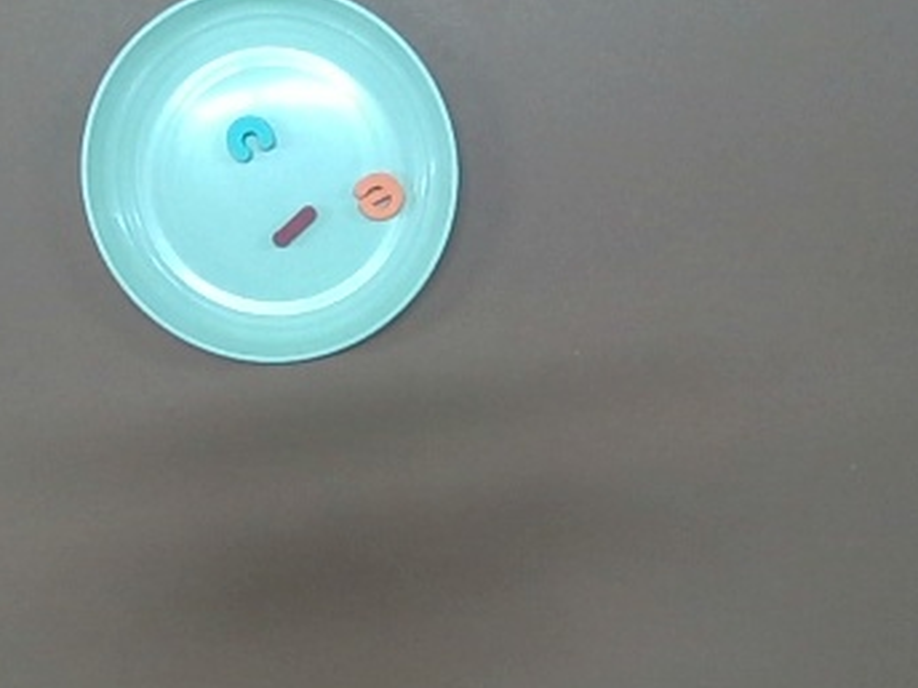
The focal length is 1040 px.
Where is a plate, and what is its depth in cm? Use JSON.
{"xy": [257, 102], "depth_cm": 55.5}
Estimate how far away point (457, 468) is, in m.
0.598
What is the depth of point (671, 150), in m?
0.565
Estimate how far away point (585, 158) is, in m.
0.566
